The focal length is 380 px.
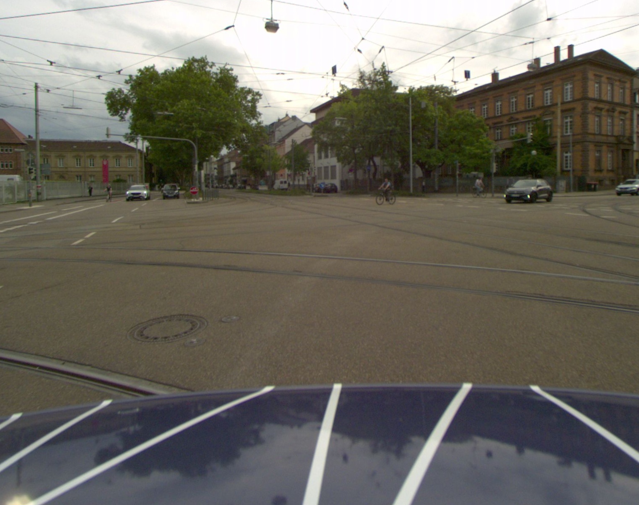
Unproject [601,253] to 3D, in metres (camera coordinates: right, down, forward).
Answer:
(5.73, 0.02, 7.58)

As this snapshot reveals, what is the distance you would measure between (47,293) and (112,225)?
10.3 meters

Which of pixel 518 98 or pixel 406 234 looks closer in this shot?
pixel 406 234

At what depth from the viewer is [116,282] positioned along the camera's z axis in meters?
6.81

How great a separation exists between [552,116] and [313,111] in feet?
133

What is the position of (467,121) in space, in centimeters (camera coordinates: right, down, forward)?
(1611, -1406, 3898)

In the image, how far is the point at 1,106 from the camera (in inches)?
986

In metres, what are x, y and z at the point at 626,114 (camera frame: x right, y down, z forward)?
(39.31, -17.43, 45.00)

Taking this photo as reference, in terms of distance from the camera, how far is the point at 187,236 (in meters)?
11.9

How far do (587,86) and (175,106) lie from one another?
156 feet

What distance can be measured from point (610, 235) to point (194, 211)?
18939 mm

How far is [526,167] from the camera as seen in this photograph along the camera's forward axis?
154ft

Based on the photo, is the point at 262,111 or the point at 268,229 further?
the point at 262,111

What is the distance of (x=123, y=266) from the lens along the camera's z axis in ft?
26.1

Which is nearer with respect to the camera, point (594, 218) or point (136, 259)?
point (136, 259)

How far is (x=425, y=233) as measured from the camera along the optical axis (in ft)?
35.2

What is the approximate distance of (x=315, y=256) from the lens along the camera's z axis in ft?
27.9

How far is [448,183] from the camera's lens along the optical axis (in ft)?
135

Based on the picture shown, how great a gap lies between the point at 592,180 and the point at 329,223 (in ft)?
137

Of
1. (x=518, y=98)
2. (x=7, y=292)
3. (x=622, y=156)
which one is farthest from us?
(x=518, y=98)

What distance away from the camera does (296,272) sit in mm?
7075

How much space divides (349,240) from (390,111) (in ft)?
103

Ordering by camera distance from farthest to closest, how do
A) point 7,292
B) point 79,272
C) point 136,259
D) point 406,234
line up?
point 406,234
point 136,259
point 79,272
point 7,292
